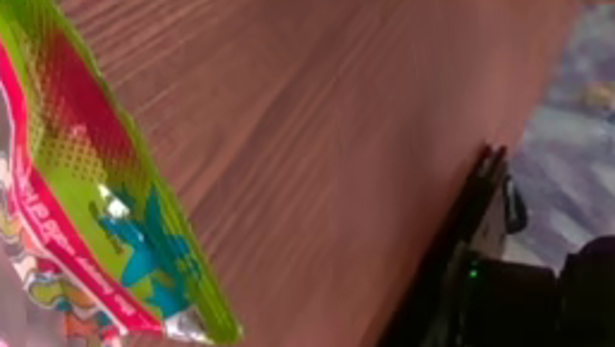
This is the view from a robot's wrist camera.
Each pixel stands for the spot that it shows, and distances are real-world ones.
The estimated distance from the spot at (360, 159) to the spot at (178, 326) is 230 mm.
The estimated distance from the spot at (163, 116) to the spot at (338, 271) is 169 mm.
The estimated distance from the spot at (403, 25) to the spot at (503, 326) is 199 mm.
Of the spot at (360, 159) and the spot at (178, 326), the camera is closer to the spot at (178, 326).
The distance from the camera to the spot at (403, 25) is 454 mm.
From the lens, the spot at (441, 314) is about 498 mm away.
Looking through the camera, the spot at (163, 116) is about 287 mm away.
From the viewpoint of this photo, the spot at (338, 271) is 425 mm away.
